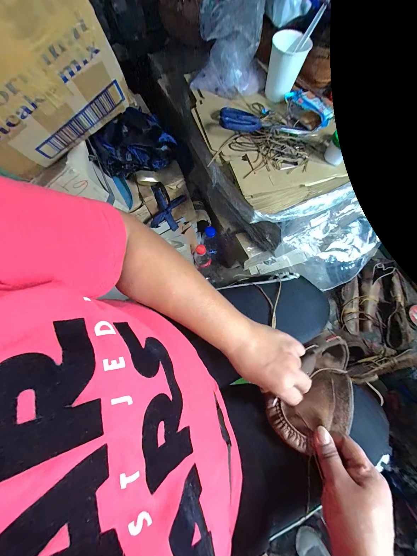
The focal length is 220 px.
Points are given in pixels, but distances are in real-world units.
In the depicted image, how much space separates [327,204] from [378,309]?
554 millimetres

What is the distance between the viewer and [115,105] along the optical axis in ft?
1.183

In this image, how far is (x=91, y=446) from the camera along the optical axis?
12.0cm

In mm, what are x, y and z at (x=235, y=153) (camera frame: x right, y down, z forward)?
(52, -238, 420)

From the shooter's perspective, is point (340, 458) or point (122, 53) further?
point (122, 53)

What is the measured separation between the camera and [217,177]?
1.453 feet

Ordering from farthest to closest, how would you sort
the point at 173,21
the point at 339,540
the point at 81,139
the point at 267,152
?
the point at 173,21, the point at 267,152, the point at 81,139, the point at 339,540

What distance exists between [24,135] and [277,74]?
1.453ft

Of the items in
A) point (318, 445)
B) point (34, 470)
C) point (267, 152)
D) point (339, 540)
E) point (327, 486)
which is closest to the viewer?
point (34, 470)

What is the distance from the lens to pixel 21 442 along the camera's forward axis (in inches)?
4.10

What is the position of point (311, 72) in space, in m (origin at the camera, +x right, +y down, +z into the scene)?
(0.214, -0.429, 0.459)

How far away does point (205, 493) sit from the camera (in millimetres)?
169

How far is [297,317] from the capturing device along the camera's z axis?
39.0 cm

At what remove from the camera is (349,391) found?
1.049 ft

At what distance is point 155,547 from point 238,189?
17.37 inches

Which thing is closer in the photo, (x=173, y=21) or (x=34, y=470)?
(x=34, y=470)

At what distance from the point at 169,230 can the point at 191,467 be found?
1.701 feet

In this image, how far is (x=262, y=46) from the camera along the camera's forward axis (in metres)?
0.464

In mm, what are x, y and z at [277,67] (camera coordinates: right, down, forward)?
(129, -391, 409)

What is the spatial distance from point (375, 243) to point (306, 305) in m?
0.233

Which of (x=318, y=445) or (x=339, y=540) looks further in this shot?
(x=318, y=445)

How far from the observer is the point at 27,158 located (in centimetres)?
33.9
